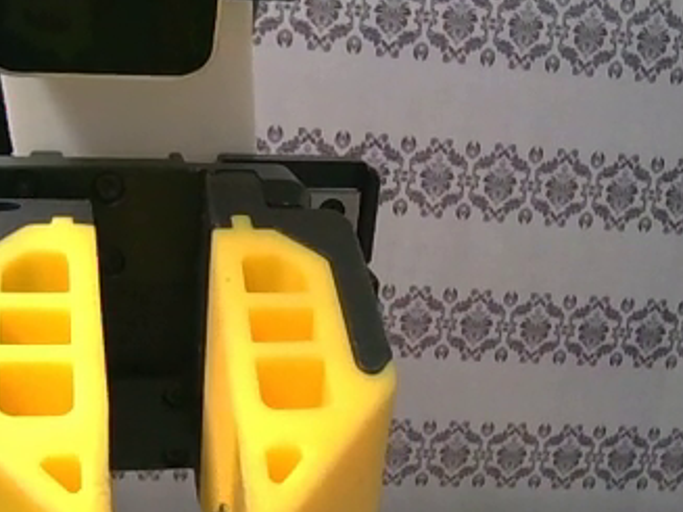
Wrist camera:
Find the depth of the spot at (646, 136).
about 80.8 cm

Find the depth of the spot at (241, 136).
about 18.5 cm

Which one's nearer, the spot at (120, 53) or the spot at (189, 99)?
the spot at (120, 53)

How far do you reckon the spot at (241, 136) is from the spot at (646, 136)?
about 69.6 cm

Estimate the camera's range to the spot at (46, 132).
about 17.0 cm

